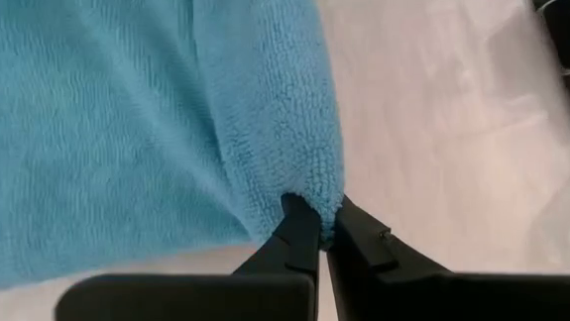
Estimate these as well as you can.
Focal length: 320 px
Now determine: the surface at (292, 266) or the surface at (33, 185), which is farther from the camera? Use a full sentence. Seen from the camera, of the surface at (292, 266) and the surface at (33, 185) the further one is the surface at (33, 185).
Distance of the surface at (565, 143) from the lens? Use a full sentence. The surface at (565, 143) has a depth from the camera of 18.5 centimeters.
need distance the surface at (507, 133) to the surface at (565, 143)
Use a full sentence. A straight line from the surface at (507, 133) to the surface at (565, 143) would be 4.2 centimeters long.
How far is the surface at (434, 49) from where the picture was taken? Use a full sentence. The surface at (434, 49) has a depth from the camera of 17.1 centimeters.
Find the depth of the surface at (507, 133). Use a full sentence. Measured from the camera, the surface at (507, 133) is 17.7 centimeters away.
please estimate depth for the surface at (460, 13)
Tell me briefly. The scene depth at the surface at (460, 13) is 17.7 centimeters.
